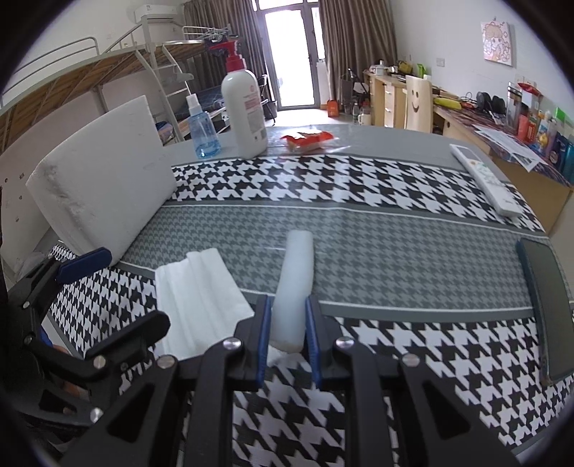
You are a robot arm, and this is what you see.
<question>Guess how far the point at 326,64 is from the lens.</question>
<answer>256.3 cm</answer>
<question>Is the point at 246,200 in excess of 10 cm from the lens? Reply YES or NO.</question>
<answer>YES</answer>
<question>From the camera, how far is the point at 371,119?</question>
<answer>220.1 cm</answer>
<question>Report the point-to-point distance between the point at 246,200 and the point at 371,119.</question>
<answer>265.7 cm</answer>
